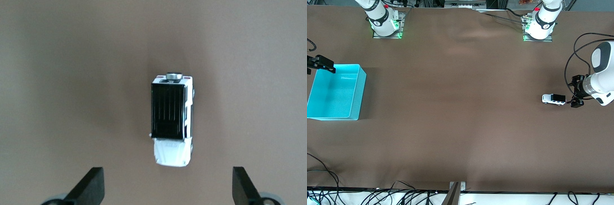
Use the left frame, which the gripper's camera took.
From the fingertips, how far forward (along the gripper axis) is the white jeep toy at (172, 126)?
10.6 centimetres

